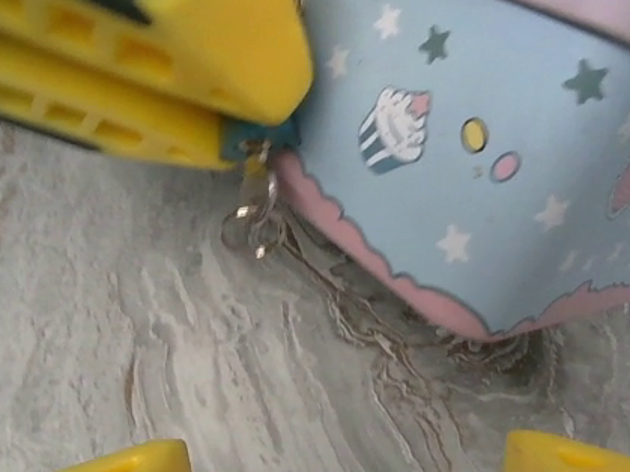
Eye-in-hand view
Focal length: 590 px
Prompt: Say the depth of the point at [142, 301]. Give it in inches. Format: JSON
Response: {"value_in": 8.5}

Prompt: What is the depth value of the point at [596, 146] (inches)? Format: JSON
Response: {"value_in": 3.8}

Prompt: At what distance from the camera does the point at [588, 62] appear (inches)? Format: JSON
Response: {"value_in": 3.6}

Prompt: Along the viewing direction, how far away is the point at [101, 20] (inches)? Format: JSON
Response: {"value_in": 3.8}

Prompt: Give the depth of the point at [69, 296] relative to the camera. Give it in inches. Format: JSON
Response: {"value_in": 8.5}

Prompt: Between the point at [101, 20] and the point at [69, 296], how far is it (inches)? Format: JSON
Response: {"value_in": 5.6}

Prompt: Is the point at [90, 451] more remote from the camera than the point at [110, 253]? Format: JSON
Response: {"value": false}

